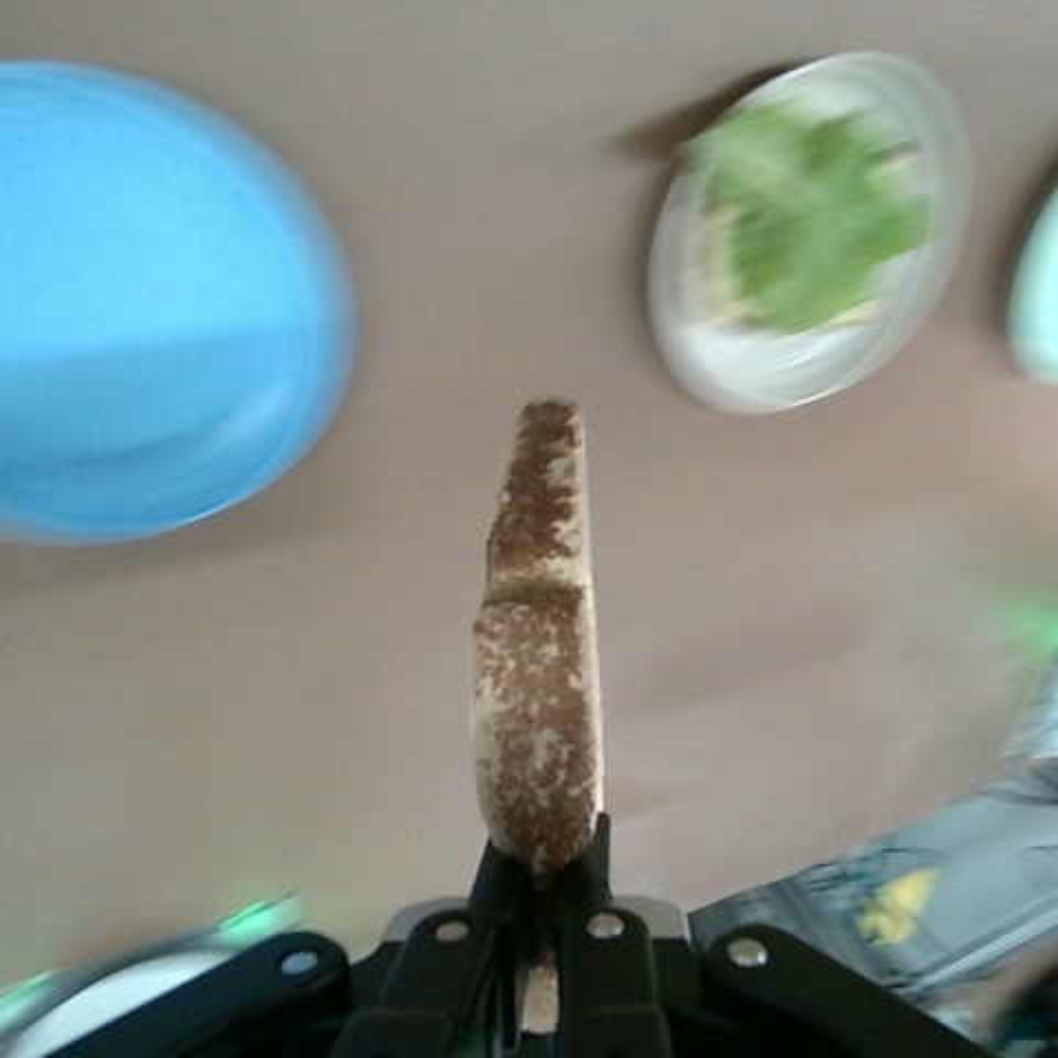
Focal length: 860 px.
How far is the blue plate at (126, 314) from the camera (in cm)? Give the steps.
Real size ≈ 20.2 cm
Edge pixels: (124, 76), (124, 538)
Apparent size = 538 − 76 = 462 px
Depth = focal length × real size / apparent size = 860 × 20.2 / 462 = 37.6 cm
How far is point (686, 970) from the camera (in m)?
0.114
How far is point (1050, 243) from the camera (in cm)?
58.4
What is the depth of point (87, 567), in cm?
43.0
